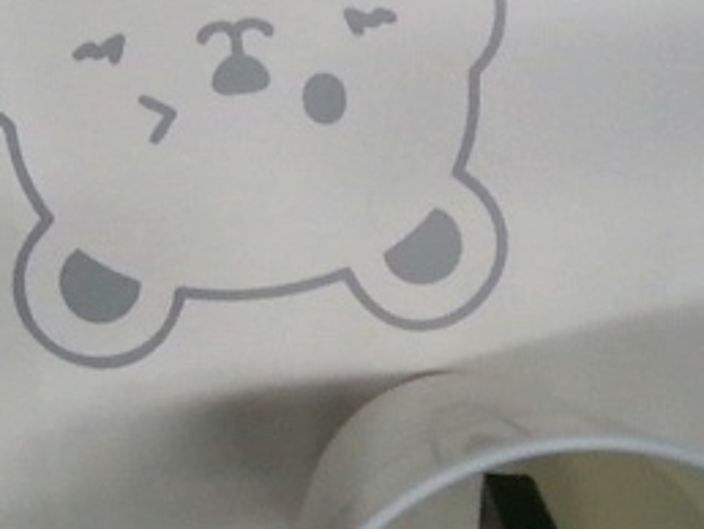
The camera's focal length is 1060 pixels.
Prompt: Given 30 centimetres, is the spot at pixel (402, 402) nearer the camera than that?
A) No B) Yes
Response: B) Yes

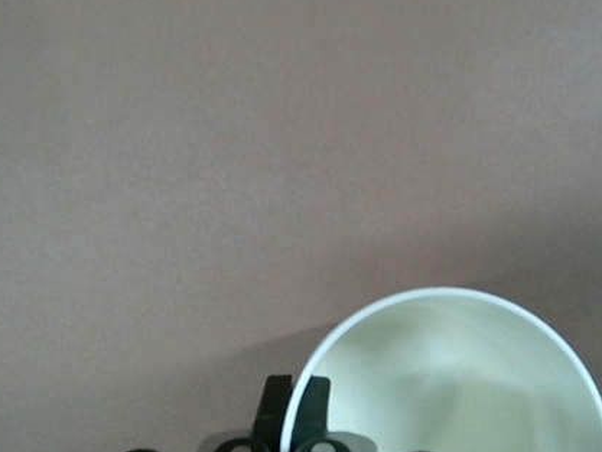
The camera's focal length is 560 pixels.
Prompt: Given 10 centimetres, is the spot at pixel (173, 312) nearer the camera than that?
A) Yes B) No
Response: B) No

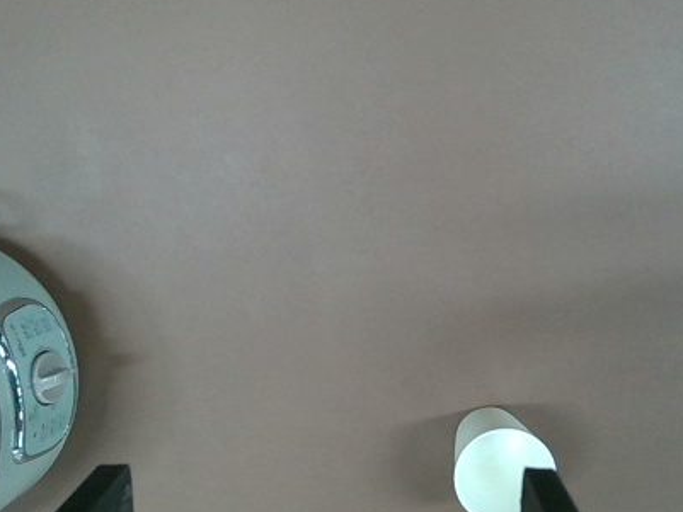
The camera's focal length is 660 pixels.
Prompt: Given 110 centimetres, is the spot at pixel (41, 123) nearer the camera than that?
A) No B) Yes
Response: B) Yes

